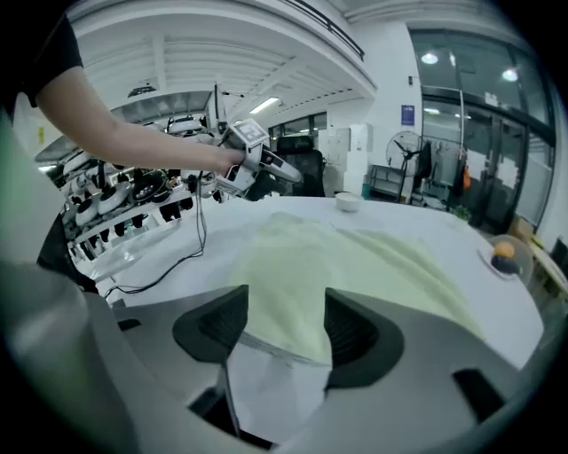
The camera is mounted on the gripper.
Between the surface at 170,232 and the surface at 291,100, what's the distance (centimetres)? around 449.2 centimetres
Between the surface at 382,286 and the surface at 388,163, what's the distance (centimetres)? around 317.9 centimetres
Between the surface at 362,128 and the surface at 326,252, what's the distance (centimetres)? around 335.5 centimetres
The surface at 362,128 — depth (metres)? around 2.291 metres
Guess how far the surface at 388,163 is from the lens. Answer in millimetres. around 2248 millimetres
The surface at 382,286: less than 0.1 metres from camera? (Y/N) N
